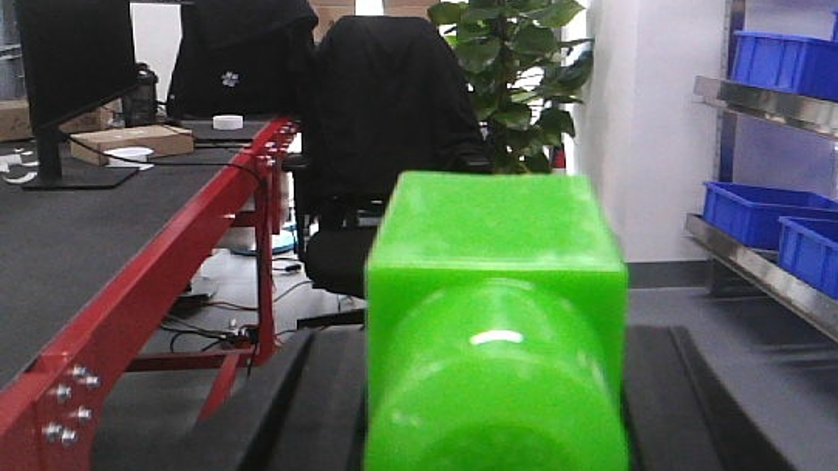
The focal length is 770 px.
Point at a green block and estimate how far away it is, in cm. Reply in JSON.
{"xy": [495, 443], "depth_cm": 7.9}
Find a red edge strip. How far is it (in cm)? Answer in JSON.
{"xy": [141, 288], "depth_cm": 103.6}
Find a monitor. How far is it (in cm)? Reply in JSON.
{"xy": [70, 42], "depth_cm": 144.7}
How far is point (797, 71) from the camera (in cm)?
224.5
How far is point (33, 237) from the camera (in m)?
1.23
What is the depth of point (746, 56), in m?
2.46
